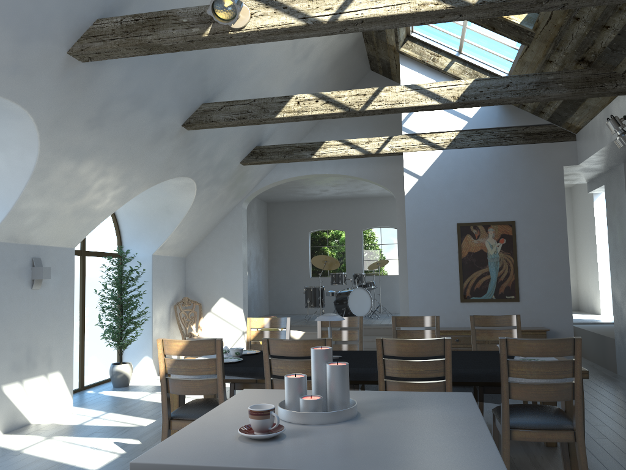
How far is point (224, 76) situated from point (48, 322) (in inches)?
128

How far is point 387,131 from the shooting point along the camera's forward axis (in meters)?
8.78

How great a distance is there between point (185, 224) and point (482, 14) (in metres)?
5.66

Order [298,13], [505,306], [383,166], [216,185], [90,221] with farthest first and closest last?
[383,166]
[216,185]
[505,306]
[90,221]
[298,13]

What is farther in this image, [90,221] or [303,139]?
[303,139]

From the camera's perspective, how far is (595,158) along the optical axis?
6.58 m

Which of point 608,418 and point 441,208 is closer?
point 608,418

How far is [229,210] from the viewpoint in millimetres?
9103

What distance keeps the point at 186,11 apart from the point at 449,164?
14.6 feet

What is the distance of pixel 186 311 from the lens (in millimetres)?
9197

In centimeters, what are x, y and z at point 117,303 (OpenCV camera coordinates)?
(-266, 93, 739)

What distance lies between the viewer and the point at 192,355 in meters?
3.63

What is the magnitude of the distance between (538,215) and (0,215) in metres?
6.14

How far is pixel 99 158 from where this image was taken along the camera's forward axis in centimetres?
532

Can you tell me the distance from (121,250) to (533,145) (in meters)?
5.70

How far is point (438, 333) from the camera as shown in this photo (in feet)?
17.2

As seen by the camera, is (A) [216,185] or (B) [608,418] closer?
(B) [608,418]

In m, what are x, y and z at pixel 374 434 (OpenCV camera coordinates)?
(0.20, 0.64, 1.74)

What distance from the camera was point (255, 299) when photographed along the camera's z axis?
1310 cm

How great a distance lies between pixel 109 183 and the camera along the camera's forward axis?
5.80 m

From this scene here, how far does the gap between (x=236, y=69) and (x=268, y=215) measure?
28.3 ft

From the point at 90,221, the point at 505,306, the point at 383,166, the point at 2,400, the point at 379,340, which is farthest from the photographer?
the point at 383,166

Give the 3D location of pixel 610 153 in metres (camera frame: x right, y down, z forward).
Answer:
(3.49, -0.95, 6.36)
